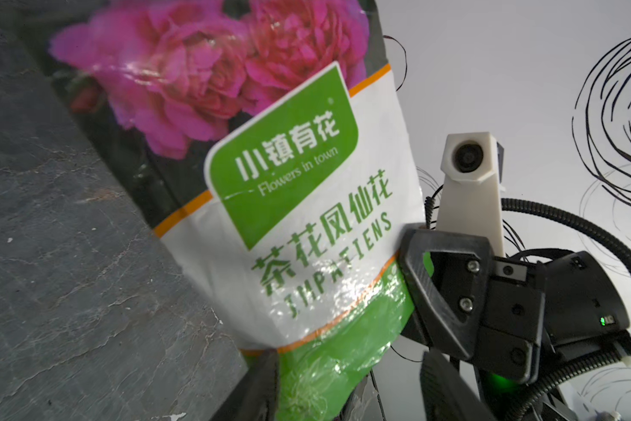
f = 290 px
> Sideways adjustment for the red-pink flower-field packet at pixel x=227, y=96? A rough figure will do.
About 3 cm to the left, I think.
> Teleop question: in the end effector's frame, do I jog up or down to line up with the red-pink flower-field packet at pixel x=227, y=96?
Move the gripper up.
